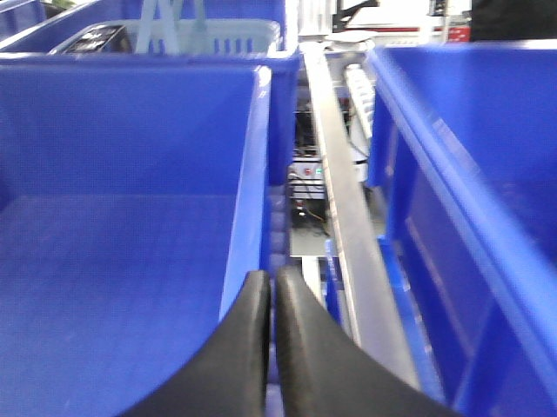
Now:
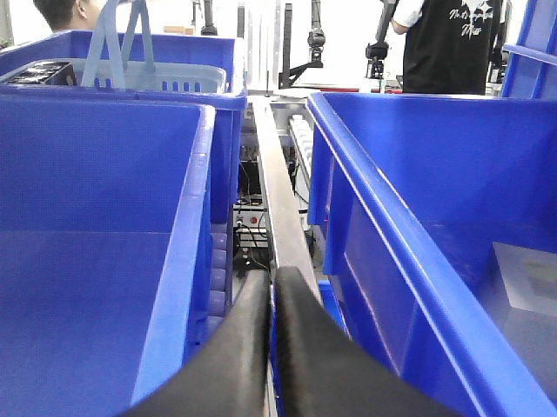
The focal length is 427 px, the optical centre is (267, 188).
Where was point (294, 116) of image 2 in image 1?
[350, 66]
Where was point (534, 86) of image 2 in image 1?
out of view
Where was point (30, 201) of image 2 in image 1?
[96, 167]
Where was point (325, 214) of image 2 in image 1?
[386, 175]
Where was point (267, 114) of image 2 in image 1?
[321, 65]
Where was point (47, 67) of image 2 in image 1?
[102, 31]
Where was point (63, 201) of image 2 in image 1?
[126, 167]
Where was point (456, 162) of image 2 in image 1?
[533, 115]
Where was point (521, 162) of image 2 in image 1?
out of view
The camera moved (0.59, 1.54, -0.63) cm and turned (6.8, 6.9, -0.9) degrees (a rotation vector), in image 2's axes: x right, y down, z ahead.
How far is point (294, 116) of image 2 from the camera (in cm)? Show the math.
Same point in image 1: (350, 66)
Lens distortion: small
With the camera's turn undone = (350, 66) rotated by (-6.8, -6.9, 0.9) degrees = (298, 122)
Shift in y = 122 - 116 = 6 px, too small to triangulate
Estimated depth ≈ 100.1 cm
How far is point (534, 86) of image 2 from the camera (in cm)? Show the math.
Same point in image 1: out of view, so can't triangulate
Estimated depth ≈ 87.9 cm
